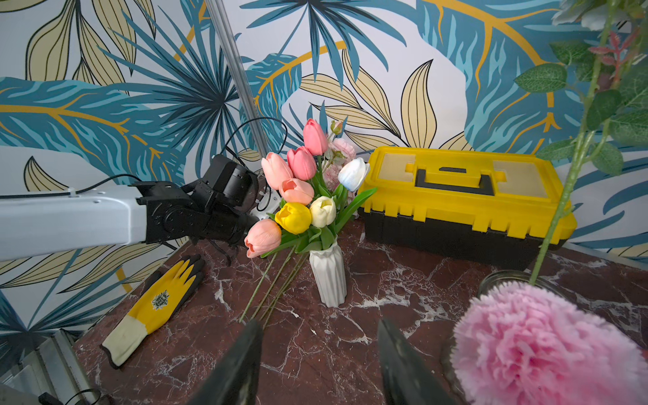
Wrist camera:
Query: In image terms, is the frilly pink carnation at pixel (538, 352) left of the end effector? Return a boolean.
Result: False
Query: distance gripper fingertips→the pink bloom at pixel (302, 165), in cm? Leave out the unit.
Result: 22.5
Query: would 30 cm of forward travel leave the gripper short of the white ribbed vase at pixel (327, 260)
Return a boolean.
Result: False
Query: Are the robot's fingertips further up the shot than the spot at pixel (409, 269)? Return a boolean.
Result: False
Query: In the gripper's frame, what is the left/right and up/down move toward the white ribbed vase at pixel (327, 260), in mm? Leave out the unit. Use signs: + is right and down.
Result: [12, 171]
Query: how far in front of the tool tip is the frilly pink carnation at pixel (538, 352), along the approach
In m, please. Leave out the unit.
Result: 0.007
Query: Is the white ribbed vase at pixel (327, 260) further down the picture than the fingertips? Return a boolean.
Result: False
